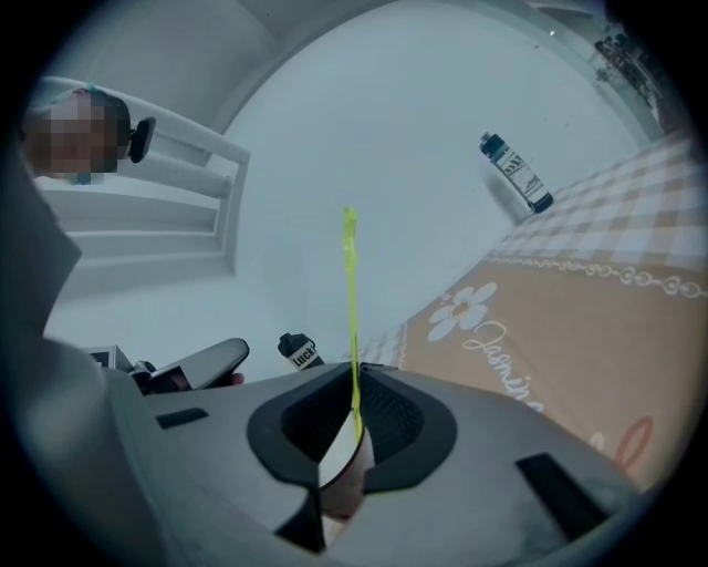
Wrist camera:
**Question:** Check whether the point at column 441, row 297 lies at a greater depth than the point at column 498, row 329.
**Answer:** Yes.

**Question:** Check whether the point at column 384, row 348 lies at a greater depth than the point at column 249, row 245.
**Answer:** No.

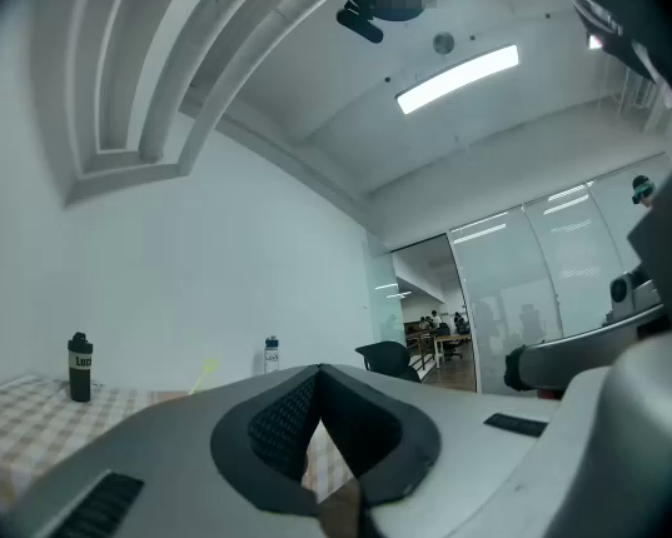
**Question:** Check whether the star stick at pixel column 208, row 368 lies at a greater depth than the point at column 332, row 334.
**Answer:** No.

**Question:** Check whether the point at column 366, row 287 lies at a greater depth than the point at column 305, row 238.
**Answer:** Yes.

